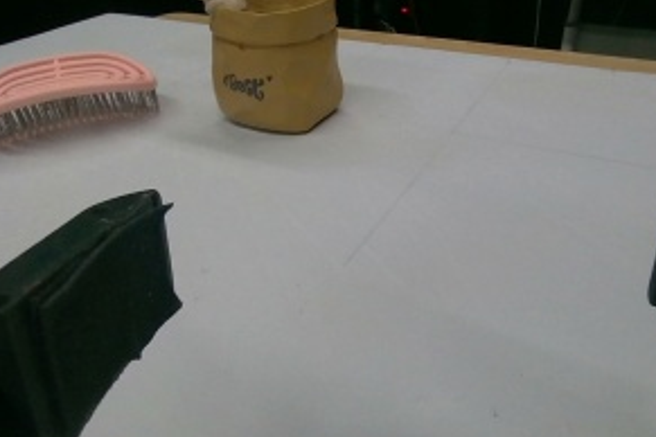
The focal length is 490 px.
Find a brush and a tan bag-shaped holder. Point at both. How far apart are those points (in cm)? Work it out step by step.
Brush: at (50, 93), depth: about 31.3 cm
Tan bag-shaped holder: at (276, 59), depth: about 28.4 cm
Difference across the image: about 15.1 cm
Depth difference = 31.3 - 28.4 = 2.9 cm
Total distance = sqrt(difference across the image^2 + depth difference^2) = sqrt(15.1^2 + 2.9^2) = 15.4 cm
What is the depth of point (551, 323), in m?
0.178
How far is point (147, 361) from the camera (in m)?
0.171
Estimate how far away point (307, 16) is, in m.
0.278
